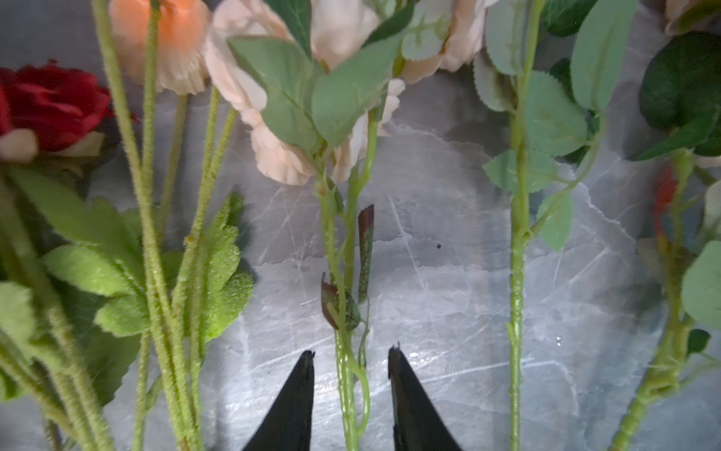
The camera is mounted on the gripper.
Query: Estimate the camera's range to the surface at 325,333.
Result: Somewhere near 13.6 cm.
Query: Any idea how far the surface at 129,400 is from the surface at 484,413?
Result: It's about 19.3 cm.
Query: Ranking the surface at 348,301 and the surface at 129,400 by distance from the camera, which comes out farther?
Result: The more distant is the surface at 129,400.
Query: how far apart the surface at 325,333 and the surface at 472,363
Result: Straight line: 8.5 cm.
Query: Is the surface at 167,132 more than 6.2 cm from where the picture was taken?
Result: Yes
Query: what depth is the surface at 472,363 at
Result: 14.3 cm, roughly.
Query: Please tell me the depth of the surface at 640,139 as seen from the camera.
Result: Roughly 14.2 cm from the viewpoint.
